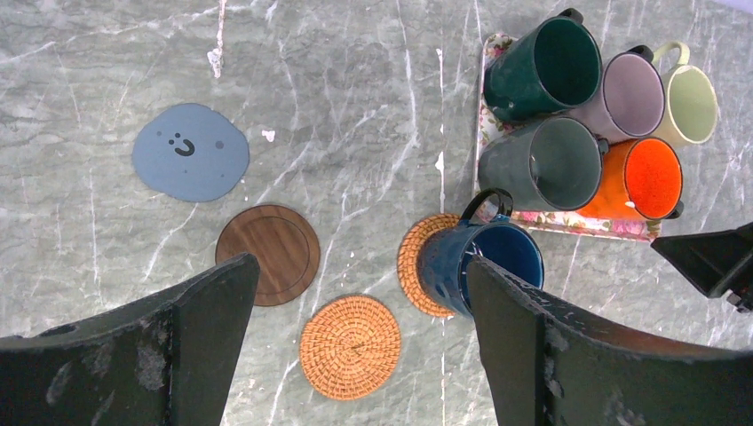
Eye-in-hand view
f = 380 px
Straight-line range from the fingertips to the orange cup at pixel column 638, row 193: 0.39 m.
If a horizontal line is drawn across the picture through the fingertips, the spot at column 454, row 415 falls below it.
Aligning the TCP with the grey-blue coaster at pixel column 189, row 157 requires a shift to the left.
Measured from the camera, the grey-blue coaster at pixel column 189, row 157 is 0.33 m away.
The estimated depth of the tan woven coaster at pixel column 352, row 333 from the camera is 0.36 m.
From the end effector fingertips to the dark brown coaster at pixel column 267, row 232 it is 0.21 m.
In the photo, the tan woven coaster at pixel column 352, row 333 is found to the left of the gripper.
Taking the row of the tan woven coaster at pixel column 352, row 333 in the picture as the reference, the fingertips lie above it.
